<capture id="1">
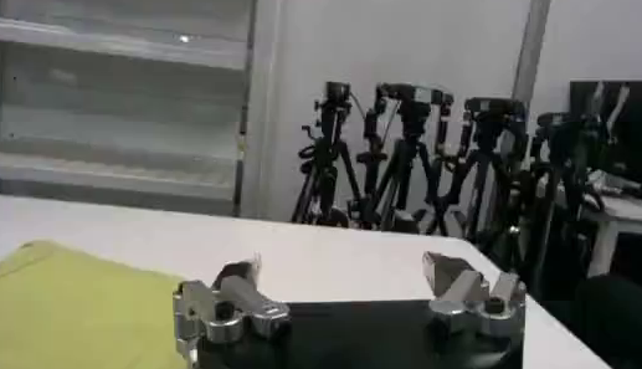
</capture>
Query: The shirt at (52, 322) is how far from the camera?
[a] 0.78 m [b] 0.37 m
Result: [b]
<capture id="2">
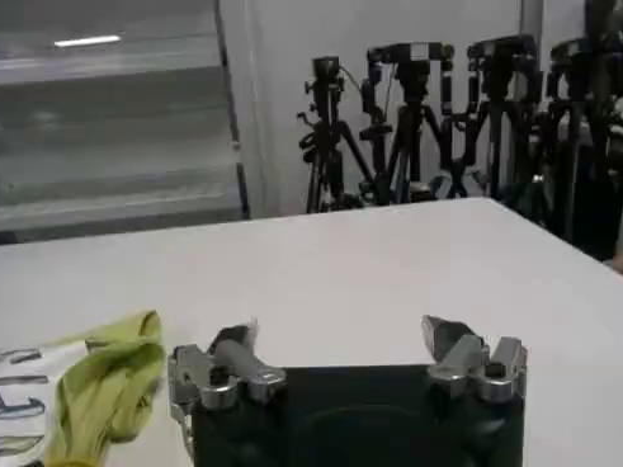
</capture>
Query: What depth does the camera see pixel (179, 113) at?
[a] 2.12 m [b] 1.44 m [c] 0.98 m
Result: [b]
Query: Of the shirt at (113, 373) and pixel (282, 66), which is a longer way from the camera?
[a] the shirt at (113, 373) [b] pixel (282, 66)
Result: [b]
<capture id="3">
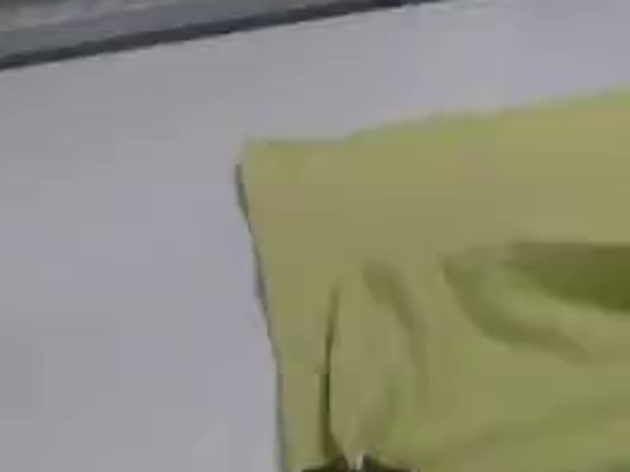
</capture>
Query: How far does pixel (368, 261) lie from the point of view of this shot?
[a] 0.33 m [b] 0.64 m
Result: [a]
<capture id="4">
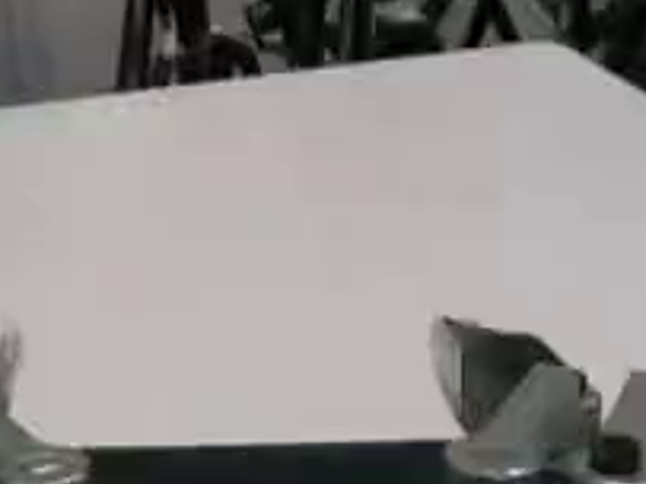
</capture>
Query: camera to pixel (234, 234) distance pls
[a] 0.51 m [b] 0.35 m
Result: [a]
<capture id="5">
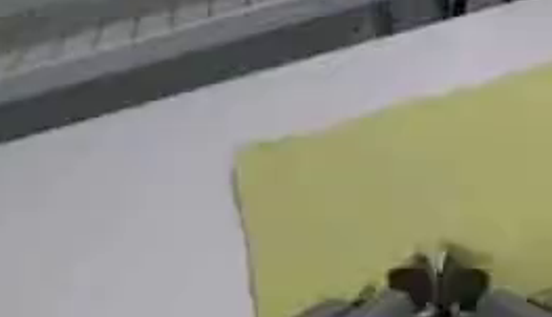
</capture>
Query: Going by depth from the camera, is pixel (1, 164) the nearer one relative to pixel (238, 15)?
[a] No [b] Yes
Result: [b]
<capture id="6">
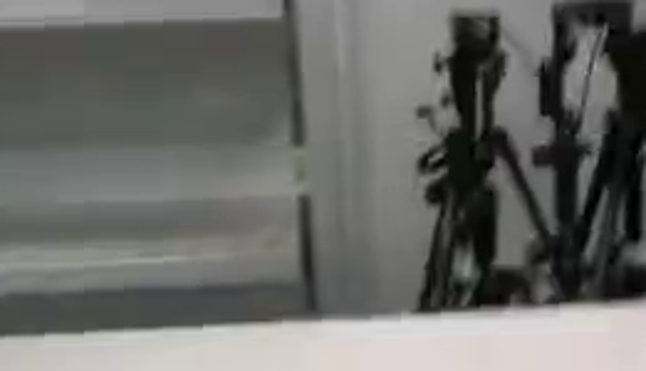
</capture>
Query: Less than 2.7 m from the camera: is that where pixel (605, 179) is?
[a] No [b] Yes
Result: [b]
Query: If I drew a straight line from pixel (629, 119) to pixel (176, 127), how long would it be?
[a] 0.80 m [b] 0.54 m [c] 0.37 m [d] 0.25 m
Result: [a]
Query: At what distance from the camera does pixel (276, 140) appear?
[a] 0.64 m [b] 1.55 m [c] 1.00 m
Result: [b]
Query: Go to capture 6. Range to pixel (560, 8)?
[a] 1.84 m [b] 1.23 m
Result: [b]
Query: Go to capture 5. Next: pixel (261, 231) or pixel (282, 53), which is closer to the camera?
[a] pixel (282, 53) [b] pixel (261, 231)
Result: [b]
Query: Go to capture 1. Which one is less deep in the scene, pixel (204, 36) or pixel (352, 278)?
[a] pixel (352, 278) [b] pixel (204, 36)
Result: [a]
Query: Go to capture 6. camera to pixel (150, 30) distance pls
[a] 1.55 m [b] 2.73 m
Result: [a]
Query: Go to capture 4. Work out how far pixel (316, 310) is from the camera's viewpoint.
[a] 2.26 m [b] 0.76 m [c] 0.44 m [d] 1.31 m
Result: [c]
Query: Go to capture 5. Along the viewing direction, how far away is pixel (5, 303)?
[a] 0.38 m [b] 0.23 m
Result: [a]
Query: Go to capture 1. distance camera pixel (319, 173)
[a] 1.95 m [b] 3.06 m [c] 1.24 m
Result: [c]
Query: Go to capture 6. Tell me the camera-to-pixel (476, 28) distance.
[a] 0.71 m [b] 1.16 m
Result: [b]
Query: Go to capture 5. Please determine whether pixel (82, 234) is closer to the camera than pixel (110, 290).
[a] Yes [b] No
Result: [b]
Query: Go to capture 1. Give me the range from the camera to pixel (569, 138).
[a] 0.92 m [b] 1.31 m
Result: [b]
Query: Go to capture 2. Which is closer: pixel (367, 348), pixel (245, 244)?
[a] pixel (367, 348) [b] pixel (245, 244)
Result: [a]
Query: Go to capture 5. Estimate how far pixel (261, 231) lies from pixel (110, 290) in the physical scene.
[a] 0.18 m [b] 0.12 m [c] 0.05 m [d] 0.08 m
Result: [d]
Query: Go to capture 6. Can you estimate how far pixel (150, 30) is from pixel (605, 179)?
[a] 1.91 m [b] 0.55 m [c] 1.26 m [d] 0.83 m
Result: [d]
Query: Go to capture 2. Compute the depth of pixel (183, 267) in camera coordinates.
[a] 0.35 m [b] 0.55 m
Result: [b]
